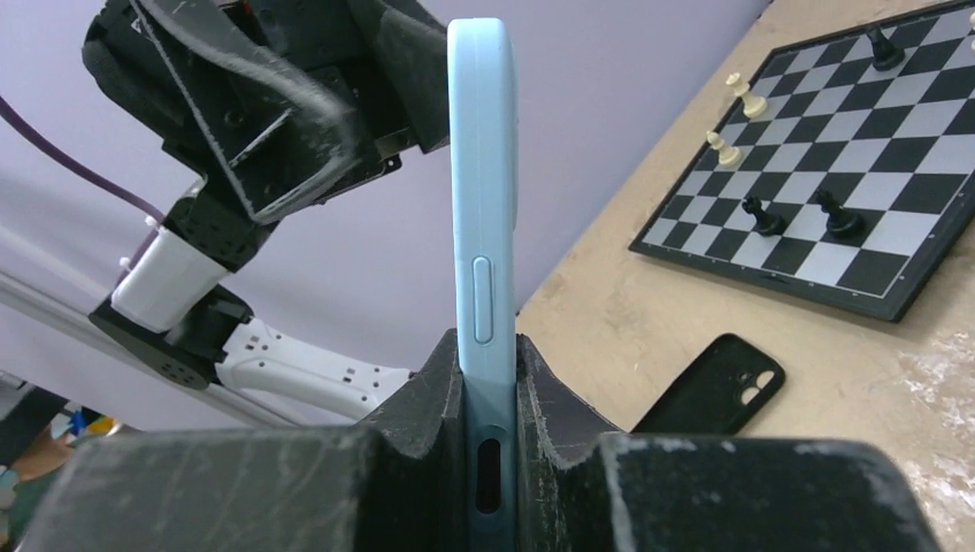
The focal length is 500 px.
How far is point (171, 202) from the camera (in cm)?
72.5
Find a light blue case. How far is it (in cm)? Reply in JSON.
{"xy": [482, 83], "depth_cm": 9.2}
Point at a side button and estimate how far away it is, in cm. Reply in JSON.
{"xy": [482, 267], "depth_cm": 9.8}
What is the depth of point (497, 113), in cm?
9.4
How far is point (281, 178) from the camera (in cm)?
18.4
